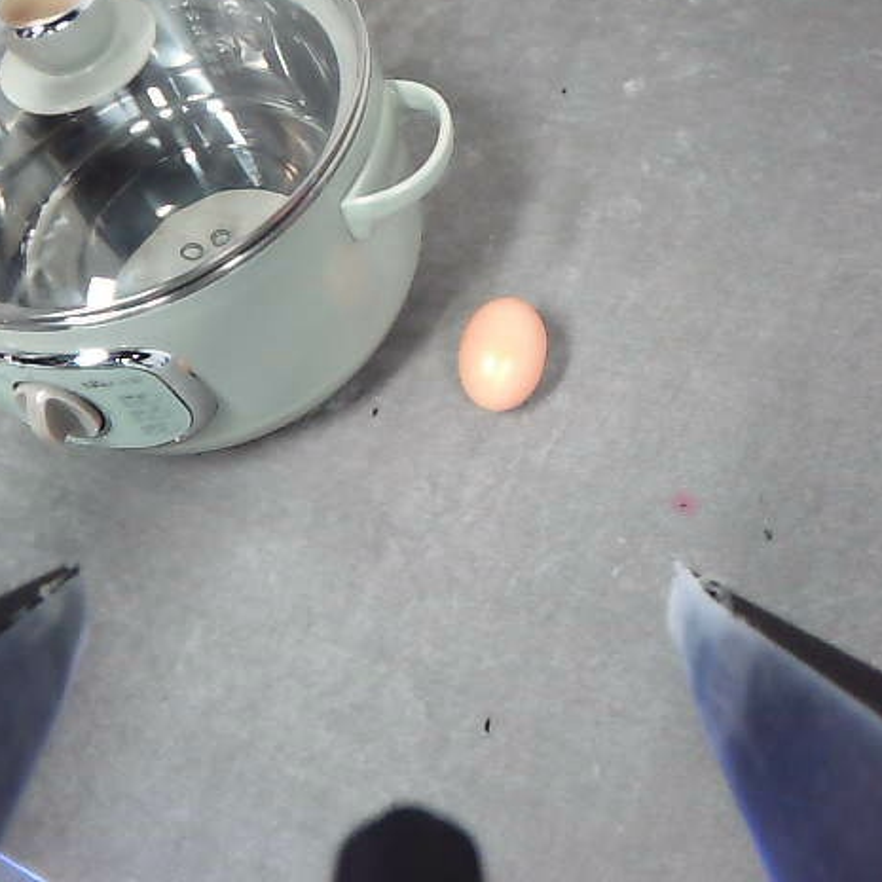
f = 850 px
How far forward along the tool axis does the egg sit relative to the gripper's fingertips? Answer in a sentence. Depth-wise, along the approach, the egg lies in front of the fingers by 274 millimetres.
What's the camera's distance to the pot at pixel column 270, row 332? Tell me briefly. The pot is at a depth of 364 millimetres.
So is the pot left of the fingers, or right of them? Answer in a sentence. Relative to the gripper, the pot is on the left.
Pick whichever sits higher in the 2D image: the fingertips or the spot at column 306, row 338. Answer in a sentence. In the 2D image, the spot at column 306, row 338 appears higher than the fingertips.
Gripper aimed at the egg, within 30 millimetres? no
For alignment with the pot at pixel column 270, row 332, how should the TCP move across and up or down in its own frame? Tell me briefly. Go 54 millimetres to the left and 23 millimetres down.
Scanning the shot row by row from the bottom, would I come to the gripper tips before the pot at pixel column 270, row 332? Yes.
